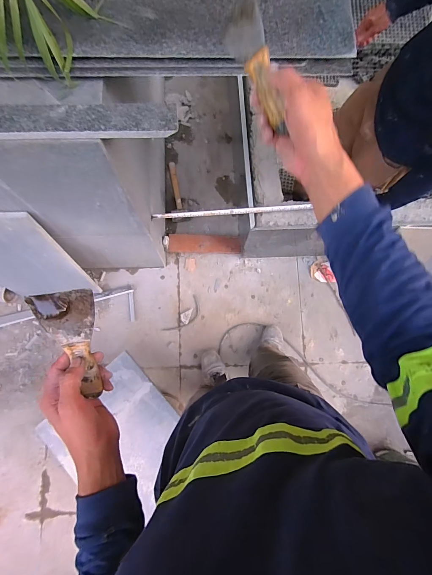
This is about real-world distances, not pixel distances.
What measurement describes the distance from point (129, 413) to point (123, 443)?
0.102 m

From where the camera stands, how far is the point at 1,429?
1.412 meters

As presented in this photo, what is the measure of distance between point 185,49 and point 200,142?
1.177 m

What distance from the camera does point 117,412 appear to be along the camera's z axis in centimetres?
105.4

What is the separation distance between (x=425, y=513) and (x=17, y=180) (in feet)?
2.918

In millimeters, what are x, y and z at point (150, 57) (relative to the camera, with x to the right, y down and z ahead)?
(-125, -436, 552)

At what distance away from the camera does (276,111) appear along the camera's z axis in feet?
1.212

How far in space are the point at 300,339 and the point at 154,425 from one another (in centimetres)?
81.8

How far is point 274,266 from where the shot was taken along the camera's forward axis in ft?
5.057

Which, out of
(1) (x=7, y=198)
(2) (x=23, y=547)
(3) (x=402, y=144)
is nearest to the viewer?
(1) (x=7, y=198)

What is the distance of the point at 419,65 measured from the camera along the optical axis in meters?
0.756

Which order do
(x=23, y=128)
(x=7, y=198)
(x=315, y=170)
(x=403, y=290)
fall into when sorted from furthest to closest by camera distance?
(x=7, y=198), (x=23, y=128), (x=315, y=170), (x=403, y=290)

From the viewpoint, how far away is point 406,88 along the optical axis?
31.87 inches

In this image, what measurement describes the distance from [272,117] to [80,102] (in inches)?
16.14

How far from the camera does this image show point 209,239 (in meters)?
1.503

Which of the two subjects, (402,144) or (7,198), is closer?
(7,198)

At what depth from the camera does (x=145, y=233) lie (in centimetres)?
103.4

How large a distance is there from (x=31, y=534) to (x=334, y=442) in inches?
66.92

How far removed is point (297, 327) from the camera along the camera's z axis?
4.917 ft

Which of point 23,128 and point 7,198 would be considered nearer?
point 23,128

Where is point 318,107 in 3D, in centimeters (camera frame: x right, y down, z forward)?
(11.5, -20.2, 32.6)

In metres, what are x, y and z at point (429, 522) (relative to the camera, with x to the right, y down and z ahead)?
(0.123, 0.135, 0.168)

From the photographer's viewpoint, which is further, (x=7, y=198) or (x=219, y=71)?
(x=7, y=198)
